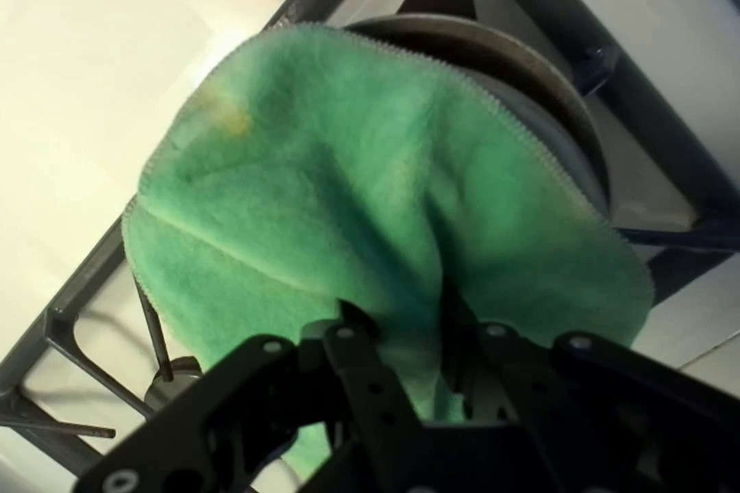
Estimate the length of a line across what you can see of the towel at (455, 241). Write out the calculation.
Actual span ≈ 16.3 cm
Edge pixels: (143, 169), (650, 286)
Span in pixels = sqrt((650 - 143)^2 + (286 - 169)^2) = 520 px
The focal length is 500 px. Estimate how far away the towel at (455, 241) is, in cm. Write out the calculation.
Distance = focal length * actual span / span in pixels = 500 * 16.3 / 520 = 15.7 cm
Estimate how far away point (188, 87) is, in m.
0.284
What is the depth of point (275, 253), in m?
0.143
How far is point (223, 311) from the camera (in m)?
0.158
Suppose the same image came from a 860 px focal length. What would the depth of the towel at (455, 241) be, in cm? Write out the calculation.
Distance = focal length * actual span / span in pixels = 860 * 16.3 / 520 = 27.0 cm
